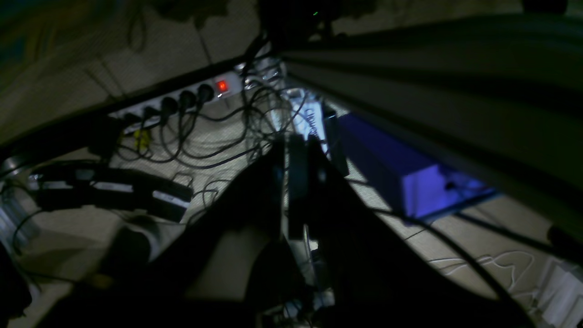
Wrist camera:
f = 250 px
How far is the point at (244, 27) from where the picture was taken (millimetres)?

about 570 millimetres

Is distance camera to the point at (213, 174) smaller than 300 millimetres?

no

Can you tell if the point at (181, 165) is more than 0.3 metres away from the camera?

yes

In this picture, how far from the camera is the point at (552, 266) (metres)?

about 1.380 metres

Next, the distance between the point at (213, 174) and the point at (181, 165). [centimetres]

about 8.9 centimetres

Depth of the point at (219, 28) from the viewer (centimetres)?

about 56.5 centimetres

